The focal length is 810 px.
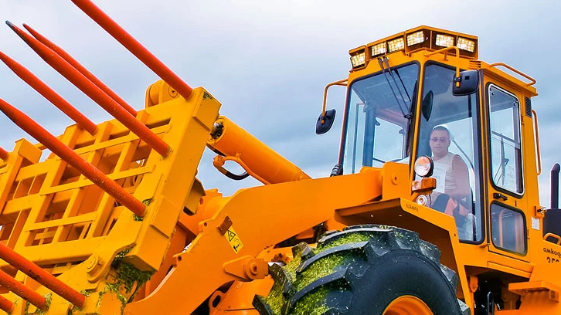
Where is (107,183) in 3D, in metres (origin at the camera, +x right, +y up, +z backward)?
(-0.86, -0.13, -3.97)

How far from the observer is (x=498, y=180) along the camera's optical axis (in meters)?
6.40

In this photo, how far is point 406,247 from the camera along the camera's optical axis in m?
4.63

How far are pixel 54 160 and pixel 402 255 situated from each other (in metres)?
2.20

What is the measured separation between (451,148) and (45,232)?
3132mm

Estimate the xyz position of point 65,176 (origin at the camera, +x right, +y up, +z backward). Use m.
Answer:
(-1.36, -0.12, -5.02)

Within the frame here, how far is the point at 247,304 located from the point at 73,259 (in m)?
1.07

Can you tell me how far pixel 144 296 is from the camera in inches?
177

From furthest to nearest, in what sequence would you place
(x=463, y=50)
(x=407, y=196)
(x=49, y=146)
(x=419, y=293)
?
(x=463, y=50), (x=407, y=196), (x=419, y=293), (x=49, y=146)

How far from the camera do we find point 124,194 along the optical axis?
4032mm

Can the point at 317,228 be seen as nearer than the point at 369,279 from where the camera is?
No

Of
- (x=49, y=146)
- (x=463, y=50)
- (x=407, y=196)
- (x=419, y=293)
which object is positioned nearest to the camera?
(x=49, y=146)

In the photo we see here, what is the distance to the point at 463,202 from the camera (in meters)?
6.13

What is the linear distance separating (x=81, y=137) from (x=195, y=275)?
130cm

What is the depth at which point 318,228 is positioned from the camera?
208 inches

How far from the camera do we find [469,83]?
5.70 metres

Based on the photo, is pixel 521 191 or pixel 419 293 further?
pixel 521 191

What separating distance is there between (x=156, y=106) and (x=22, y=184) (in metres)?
1.11

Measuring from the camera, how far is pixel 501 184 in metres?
6.44

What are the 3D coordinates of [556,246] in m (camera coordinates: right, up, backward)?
(2.32, -0.76, -7.08)

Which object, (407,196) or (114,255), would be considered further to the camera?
(407,196)

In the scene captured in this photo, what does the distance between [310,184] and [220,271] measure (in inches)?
36.7

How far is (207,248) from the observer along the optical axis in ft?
14.7
